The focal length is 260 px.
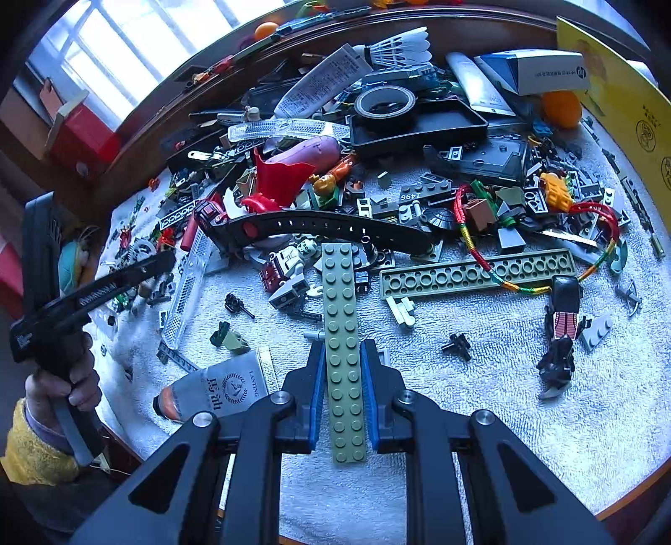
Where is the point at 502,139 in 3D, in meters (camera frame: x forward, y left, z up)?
(0.127, -0.107, 0.094)

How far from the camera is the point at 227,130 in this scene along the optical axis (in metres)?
0.210

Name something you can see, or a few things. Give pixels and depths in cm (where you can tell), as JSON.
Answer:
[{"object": "yellow sleeve", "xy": [29, 449]}, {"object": "tabletop", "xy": [629, 499]}, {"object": "silver sachet", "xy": [222, 390], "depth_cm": 13.3}, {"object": "white towel", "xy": [503, 398], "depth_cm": 9.1}, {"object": "shuttlecock", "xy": [398, 48]}, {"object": "black tray", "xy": [419, 122], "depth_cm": 16.7}]

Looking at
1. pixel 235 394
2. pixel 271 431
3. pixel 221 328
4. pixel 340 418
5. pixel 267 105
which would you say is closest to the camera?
pixel 271 431

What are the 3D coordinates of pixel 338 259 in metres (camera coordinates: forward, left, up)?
(0.136, 0.002, 0.011)

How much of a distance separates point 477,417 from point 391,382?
34 mm

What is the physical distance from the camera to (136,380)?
0.568 ft

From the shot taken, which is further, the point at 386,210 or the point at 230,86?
the point at 230,86

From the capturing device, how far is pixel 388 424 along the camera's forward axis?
0.227 feet

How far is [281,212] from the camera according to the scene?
0.146 metres

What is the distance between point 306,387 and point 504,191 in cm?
13.7

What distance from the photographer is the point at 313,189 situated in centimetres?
16.4

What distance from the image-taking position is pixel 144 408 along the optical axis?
15.8 centimetres

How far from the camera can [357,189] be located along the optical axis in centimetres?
15.6

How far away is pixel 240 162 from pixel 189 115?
0.570 ft

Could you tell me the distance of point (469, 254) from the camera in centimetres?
12.1

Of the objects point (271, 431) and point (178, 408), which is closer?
point (271, 431)

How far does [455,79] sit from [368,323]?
24.2 centimetres
